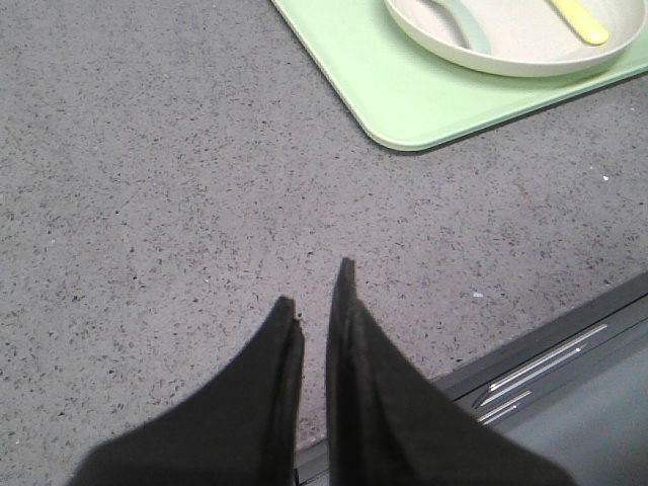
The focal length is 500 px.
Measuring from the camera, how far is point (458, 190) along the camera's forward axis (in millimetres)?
333

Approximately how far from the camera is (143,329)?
274 mm

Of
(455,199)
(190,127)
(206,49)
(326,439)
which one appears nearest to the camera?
(326,439)

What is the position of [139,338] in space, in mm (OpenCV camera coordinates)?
(-101, 64, 271)

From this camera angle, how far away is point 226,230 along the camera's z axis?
1.025ft

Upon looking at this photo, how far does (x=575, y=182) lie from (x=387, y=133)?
0.131 m

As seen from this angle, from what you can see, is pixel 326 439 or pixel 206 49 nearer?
pixel 326 439

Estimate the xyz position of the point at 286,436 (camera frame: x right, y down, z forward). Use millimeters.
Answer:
(-7, 38, 88)

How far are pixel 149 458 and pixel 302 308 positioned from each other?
225 millimetres

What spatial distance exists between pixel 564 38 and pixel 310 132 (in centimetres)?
24.0

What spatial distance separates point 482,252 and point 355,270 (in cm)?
7.9

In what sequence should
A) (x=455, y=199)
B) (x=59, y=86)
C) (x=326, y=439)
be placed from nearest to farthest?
(x=326, y=439), (x=455, y=199), (x=59, y=86)

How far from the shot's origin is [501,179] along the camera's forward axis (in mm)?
339

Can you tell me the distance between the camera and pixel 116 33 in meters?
0.429

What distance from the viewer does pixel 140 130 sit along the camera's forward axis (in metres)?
0.363

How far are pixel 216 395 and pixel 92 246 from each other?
26.1 cm

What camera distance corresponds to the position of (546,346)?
0.297m

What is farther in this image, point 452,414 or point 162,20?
point 162,20

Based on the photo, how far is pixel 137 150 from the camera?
13.81 inches

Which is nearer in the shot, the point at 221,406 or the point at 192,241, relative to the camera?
the point at 221,406

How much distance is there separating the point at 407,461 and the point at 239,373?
33 millimetres

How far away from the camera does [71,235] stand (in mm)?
309

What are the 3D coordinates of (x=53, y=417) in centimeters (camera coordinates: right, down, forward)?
(-13.4, 9.7, 24.7)
